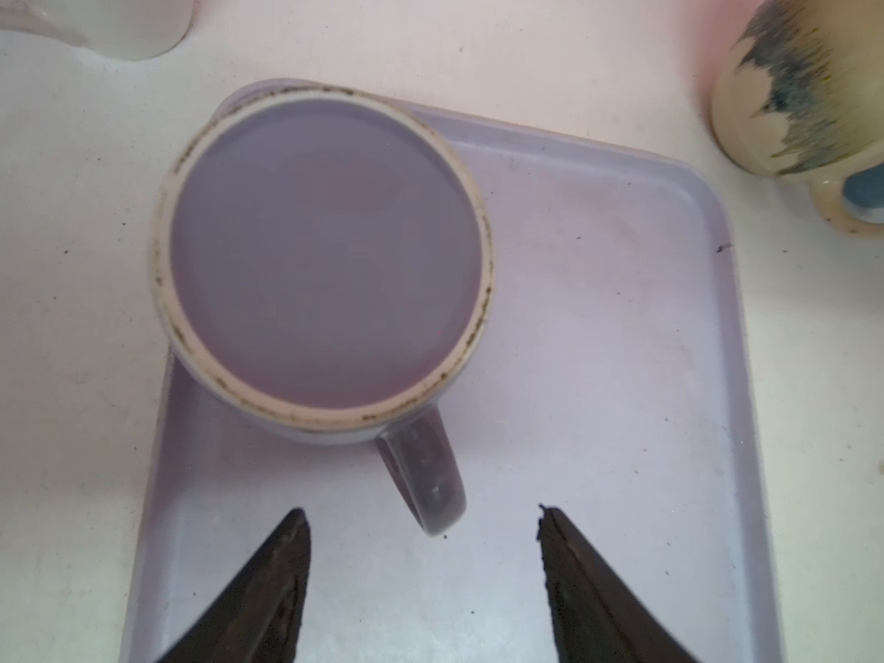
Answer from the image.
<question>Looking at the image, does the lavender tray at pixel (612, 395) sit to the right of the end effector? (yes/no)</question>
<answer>Yes</answer>
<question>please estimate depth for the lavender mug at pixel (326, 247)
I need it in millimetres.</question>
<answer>About 86 millimeters</answer>
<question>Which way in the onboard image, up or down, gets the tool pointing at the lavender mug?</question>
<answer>Up</answer>
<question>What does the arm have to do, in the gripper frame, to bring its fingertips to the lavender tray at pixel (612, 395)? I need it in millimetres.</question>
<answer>Right by 95 millimeters, then down by 30 millimeters, then forward by 90 millimeters</answer>
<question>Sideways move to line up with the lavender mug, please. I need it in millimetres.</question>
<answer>Left by 21 millimeters</answer>
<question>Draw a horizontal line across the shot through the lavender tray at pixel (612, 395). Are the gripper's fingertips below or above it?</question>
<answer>Below</answer>
